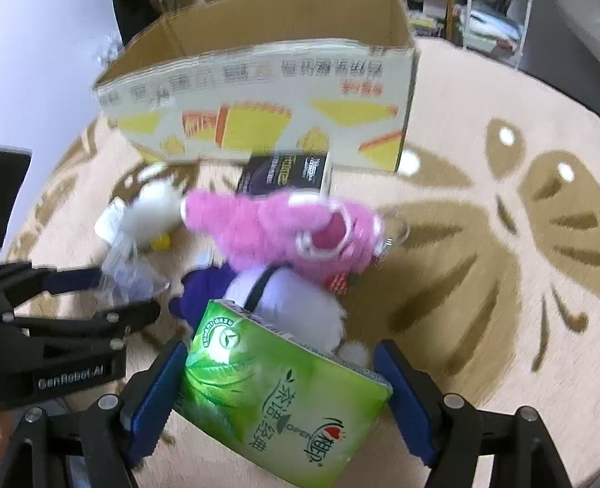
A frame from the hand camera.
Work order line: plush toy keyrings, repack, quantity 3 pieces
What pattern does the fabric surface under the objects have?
It has large brown flower or butterfly-like shapes with darker streaks and white spots on a beige background.

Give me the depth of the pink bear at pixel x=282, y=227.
6.4in

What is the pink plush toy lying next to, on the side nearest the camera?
A white and purple plush toy

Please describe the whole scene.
A black gripper with blue pads is at a green printed pack in the foreground. Behind it, several plush toys, including a pink one, lie on a beige patterned fabric surface. An open cardboard box with yellow and red printing stands at the back.

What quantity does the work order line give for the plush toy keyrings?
3 pieces

